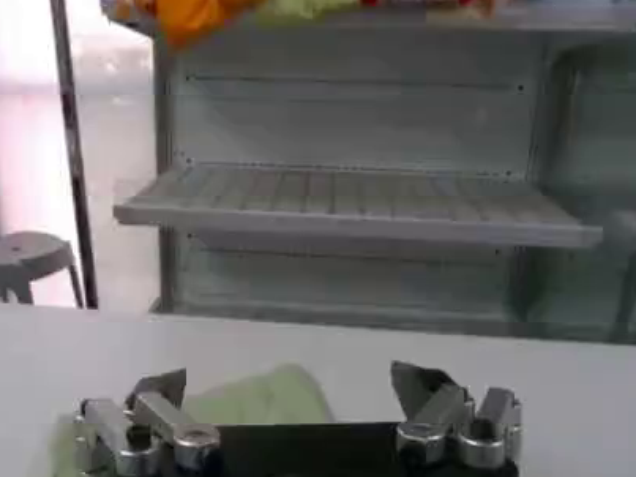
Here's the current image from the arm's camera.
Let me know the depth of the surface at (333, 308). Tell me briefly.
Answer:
Roughly 1.39 m.
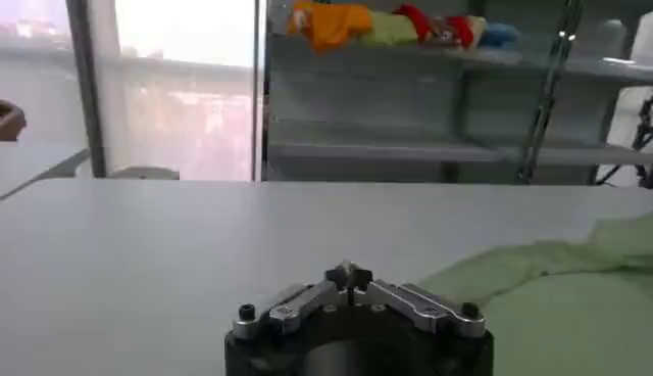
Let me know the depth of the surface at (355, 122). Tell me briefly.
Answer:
Roughly 1.50 m.
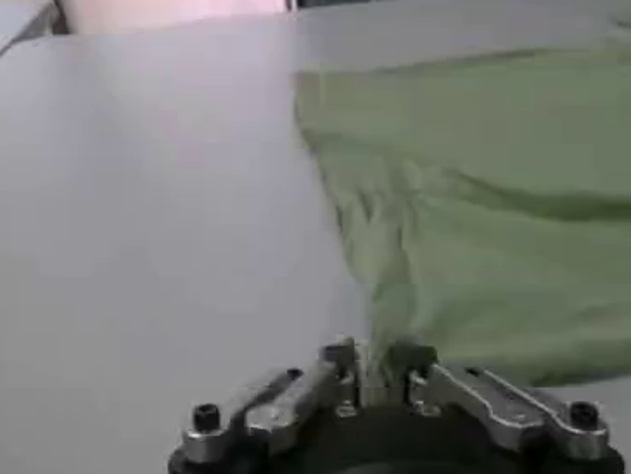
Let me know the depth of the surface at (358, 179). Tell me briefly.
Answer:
Roughly 0.35 m.
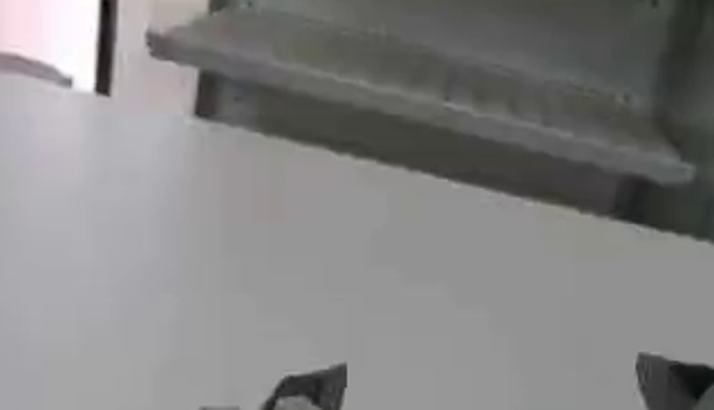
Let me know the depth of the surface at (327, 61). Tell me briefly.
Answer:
Roughly 1.27 m.
